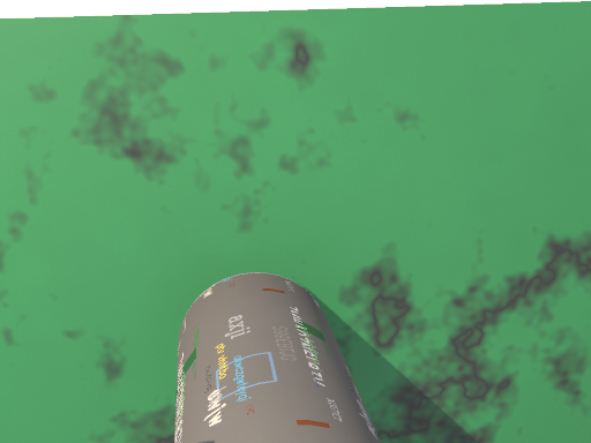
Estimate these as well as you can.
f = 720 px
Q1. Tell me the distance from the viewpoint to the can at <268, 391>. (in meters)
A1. 0.170

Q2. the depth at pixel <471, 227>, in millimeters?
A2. 258

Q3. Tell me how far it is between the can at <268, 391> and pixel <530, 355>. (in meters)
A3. 0.142

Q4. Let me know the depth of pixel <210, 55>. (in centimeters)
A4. 23.0

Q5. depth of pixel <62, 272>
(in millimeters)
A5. 242

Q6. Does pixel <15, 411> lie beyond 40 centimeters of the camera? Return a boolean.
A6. False

